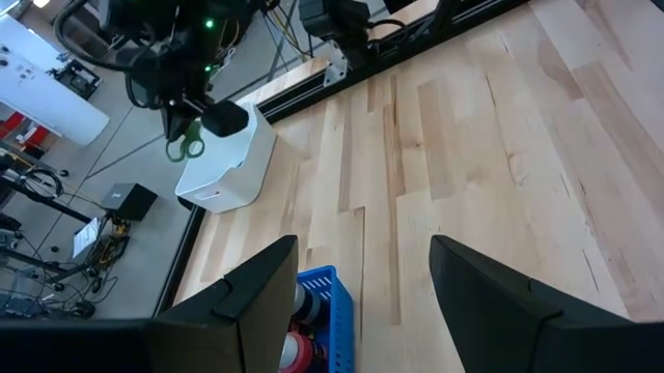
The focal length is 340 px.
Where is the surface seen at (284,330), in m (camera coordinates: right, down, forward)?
(-0.014, 0.038, 0.090)

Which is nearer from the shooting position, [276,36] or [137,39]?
[137,39]

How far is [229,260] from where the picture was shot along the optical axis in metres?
0.538

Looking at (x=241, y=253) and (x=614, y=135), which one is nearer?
(x=614, y=135)

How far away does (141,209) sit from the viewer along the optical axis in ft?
10.241

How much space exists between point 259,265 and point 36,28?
22.854 feet

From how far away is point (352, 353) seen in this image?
334 mm

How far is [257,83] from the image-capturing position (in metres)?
3.303

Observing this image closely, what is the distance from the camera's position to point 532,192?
329mm

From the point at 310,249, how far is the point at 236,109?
215 mm

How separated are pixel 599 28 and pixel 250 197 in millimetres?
539

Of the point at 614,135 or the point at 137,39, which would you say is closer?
the point at 614,135

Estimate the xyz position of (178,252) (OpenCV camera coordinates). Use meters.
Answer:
(-0.284, 0.114, 0.608)

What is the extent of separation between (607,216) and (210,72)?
1.512 ft

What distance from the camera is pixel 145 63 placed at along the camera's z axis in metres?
0.387

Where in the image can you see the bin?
(224, 165)

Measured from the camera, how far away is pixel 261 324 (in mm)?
71

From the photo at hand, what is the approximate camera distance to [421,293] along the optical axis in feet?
1.098

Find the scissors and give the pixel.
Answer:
(186, 144)
